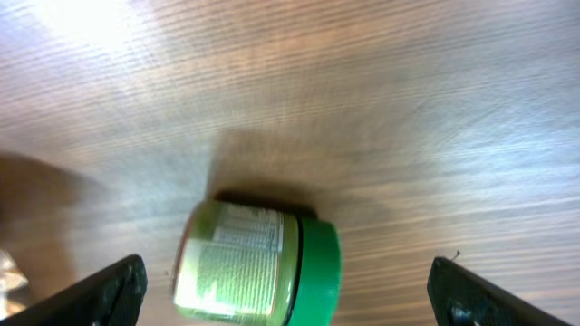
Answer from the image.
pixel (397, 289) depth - 23 centimetres
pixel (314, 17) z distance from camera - 12 centimetres
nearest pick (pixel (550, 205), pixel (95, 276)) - pixel (95, 276)
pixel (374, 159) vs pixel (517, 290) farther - pixel (517, 290)
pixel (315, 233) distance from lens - 16 centimetres
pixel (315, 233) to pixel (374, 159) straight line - 5 centimetres
